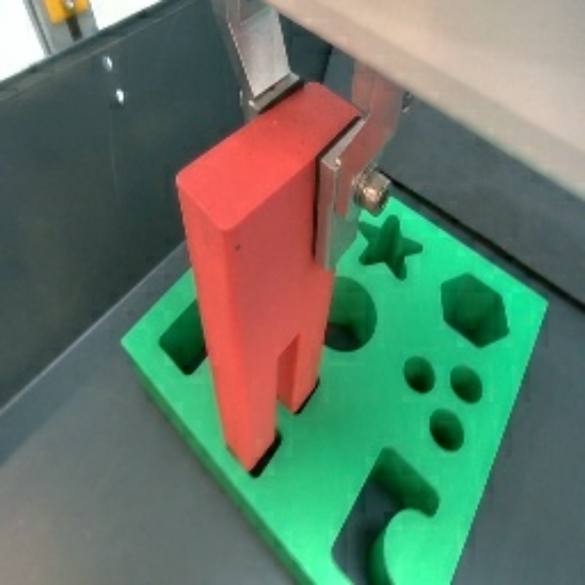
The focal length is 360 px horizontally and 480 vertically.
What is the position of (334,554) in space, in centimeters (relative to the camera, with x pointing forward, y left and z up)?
(23.2, -3.2, -12.9)

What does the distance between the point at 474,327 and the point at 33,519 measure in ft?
1.160

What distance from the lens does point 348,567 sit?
0.229 meters

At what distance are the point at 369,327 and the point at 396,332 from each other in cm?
2.9

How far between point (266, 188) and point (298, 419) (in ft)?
0.485

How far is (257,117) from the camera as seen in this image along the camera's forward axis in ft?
0.394

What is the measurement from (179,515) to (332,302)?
0.166m

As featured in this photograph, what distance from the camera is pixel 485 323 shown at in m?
0.292

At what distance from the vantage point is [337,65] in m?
0.424

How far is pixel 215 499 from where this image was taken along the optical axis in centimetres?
24.9

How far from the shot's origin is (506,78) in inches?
2.48

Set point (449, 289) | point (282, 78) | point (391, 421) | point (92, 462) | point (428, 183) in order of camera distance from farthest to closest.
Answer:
point (428, 183) → point (449, 289) → point (92, 462) → point (391, 421) → point (282, 78)

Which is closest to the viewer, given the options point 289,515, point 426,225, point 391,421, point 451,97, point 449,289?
point 451,97

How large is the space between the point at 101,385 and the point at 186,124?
187mm

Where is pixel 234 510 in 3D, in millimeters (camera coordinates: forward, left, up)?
(245, 36, -113)

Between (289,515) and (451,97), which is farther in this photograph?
(289,515)

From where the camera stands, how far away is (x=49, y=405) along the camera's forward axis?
0.914 ft

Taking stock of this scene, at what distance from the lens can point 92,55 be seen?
0.846 ft

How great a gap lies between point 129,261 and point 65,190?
0.072m

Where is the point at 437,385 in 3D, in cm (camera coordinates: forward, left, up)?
(23.8, -10.2, -4.7)

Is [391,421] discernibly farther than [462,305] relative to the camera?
No

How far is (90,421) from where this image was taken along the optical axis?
10.73 inches
